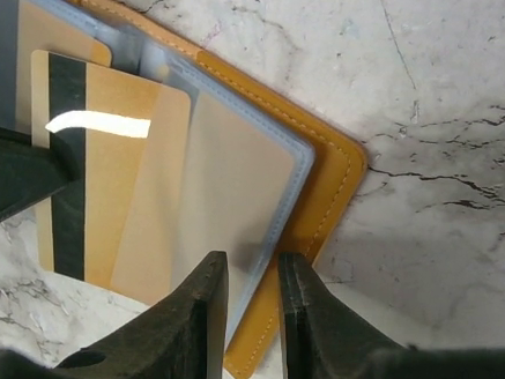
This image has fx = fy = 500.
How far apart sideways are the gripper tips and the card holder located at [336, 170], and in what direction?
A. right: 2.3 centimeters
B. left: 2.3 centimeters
A. right: 2.3 centimeters
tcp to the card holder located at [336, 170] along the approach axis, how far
1.1 centimeters
